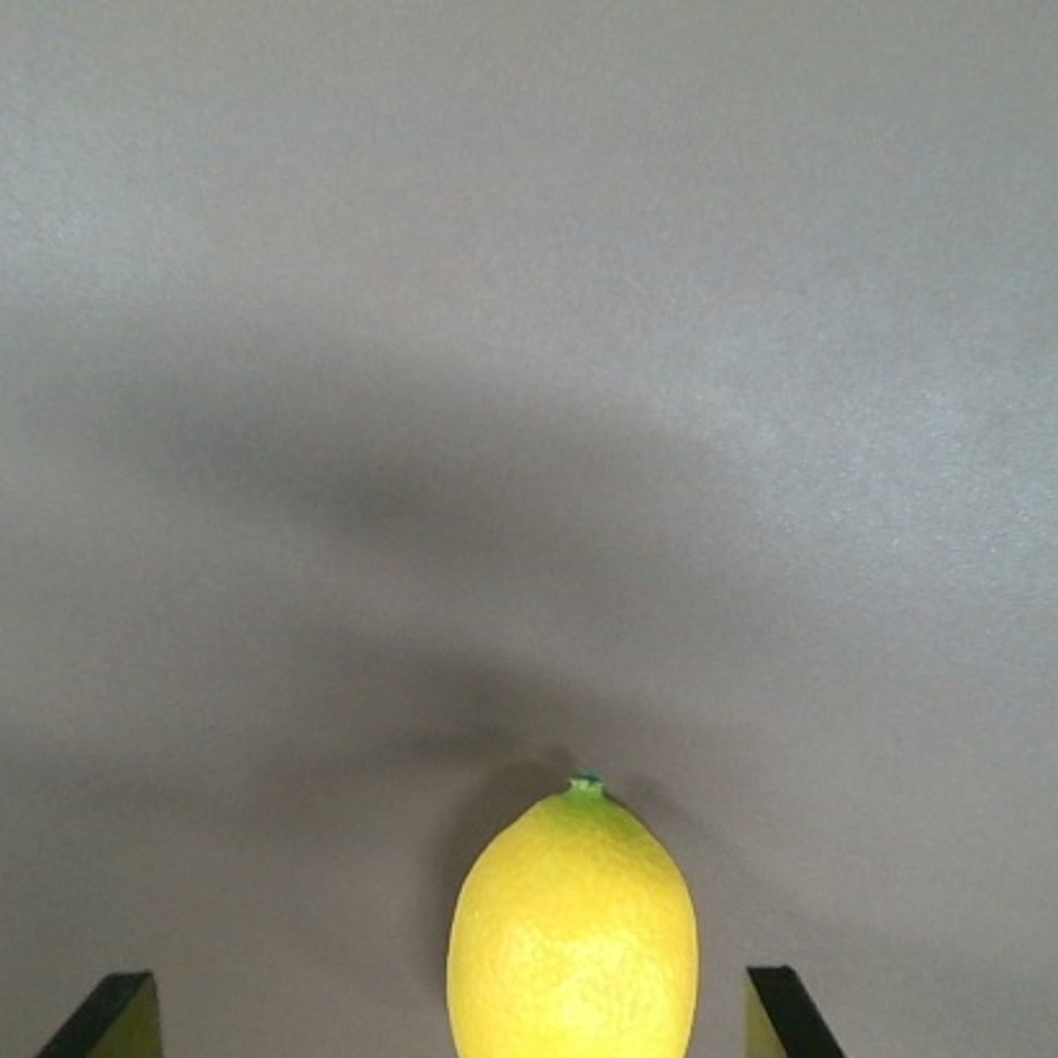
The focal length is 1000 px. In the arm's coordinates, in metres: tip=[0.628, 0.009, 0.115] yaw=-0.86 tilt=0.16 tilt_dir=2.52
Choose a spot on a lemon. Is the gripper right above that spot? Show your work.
Lemon: at (573, 925)
Spot straight below the gripper: (515, 835)
Error right in the picture ≈ 0.014 m
Error up in the picture ≈ -0.012 m
Picture right, in the arm's axes = (cos(yaw), sin(yaw)) = (cos(-0.86), sin(-0.86)) = (0.652, -0.758)
Picture up, in the arm's axes = (-sin(yaw), cos(yaw)) = (0.758, 0.652)
Move = error right · picture right + error up · picture up = 0.014 · (0.652, -0.758) + (-0.012) · (0.758, 0.652) = (0.000, -0.018) m
Target = tip + move = (0.628, 0.009) + (0.000, -0.018) = (0.628, -0.009) m
Length of the move = √(0.000² + (-0.018)²) = 0.018 m
Lined up (within 0.02 m)? 0.018 < 0.02, so yes
